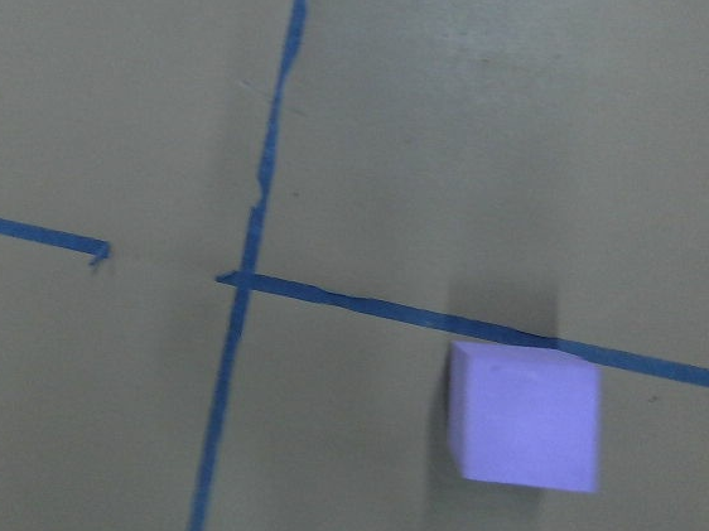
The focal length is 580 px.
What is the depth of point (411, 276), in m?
0.341
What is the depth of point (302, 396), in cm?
34.6
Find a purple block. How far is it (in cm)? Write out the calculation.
Location: (522, 404)
Edge pixels: (521, 484), (528, 348)
Size in the image = sqrt((528 - 521)^2 + (484 - 348)^2) = 136 px
Physical size: about 6.4 cm
Depth = focal length * physical size / size in the image = 580 * 6.4 / 136 = 27.3 cm
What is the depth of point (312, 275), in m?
0.348
